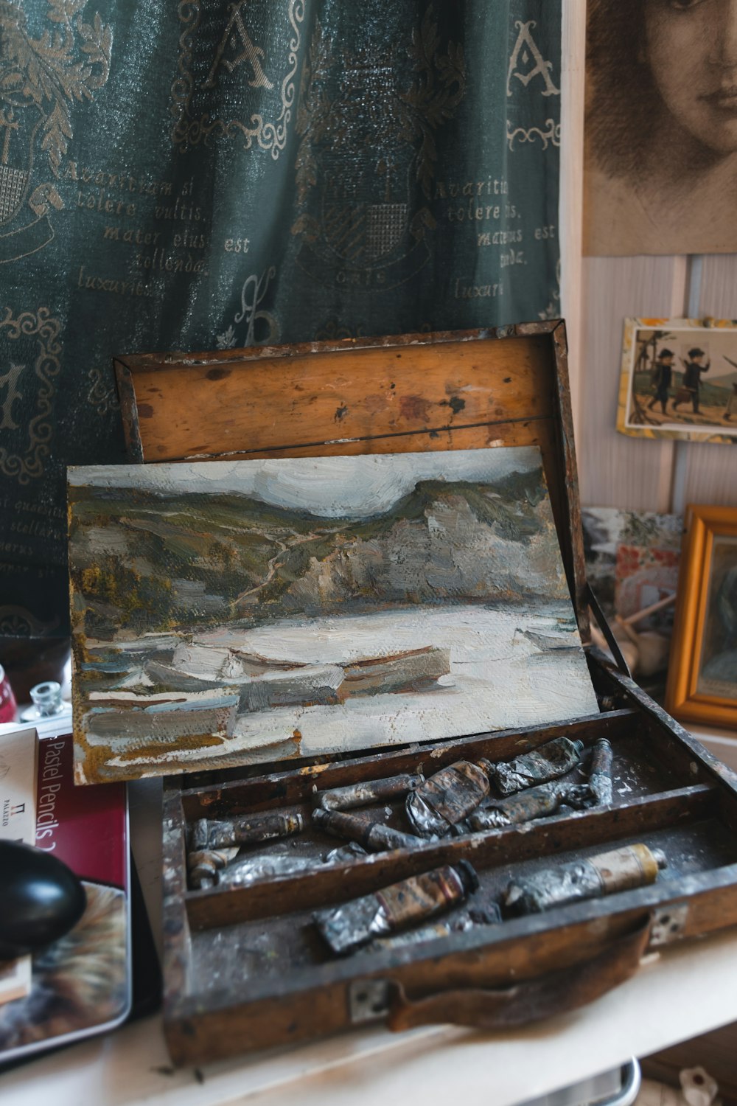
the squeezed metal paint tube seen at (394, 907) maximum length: 100 mm
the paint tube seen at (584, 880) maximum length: 103 mm
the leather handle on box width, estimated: 23 mm
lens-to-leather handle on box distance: 558 mm
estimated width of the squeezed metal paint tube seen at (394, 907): 26 mm
